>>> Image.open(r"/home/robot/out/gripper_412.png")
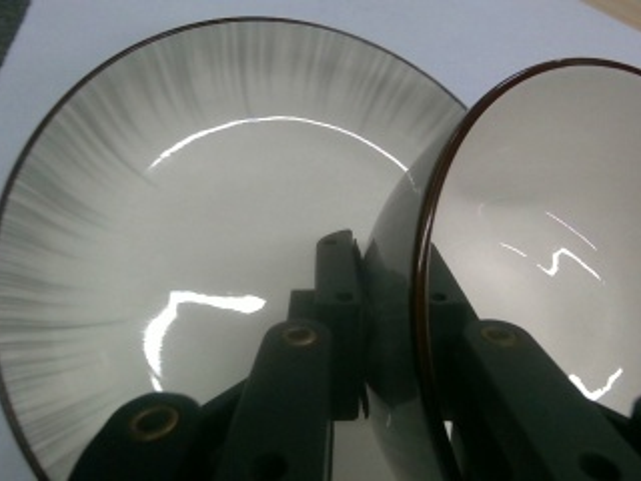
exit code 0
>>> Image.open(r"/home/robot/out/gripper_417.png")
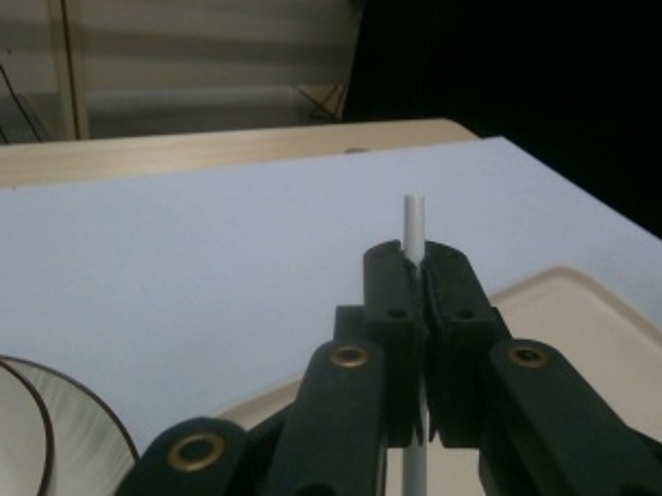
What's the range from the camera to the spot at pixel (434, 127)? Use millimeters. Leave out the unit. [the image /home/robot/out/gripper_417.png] 718
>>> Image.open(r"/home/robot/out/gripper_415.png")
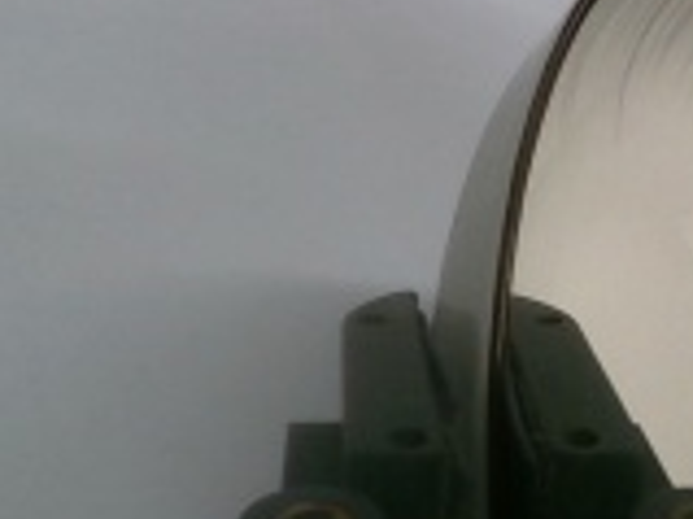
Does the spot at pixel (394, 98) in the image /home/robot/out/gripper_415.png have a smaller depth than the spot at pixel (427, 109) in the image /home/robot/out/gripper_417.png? yes
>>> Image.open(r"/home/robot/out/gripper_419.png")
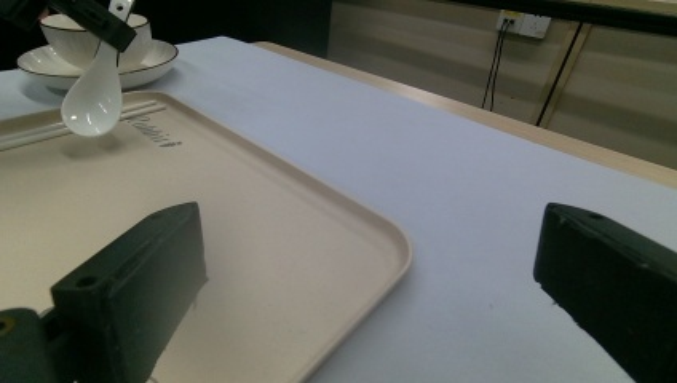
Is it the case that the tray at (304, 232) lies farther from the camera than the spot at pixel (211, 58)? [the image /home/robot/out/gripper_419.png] no
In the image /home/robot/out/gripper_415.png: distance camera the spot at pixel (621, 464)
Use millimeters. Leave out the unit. 74
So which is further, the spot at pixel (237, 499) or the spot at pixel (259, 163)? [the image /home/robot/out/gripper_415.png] spot at pixel (259, 163)
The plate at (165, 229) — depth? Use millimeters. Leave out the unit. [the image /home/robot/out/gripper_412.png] 144
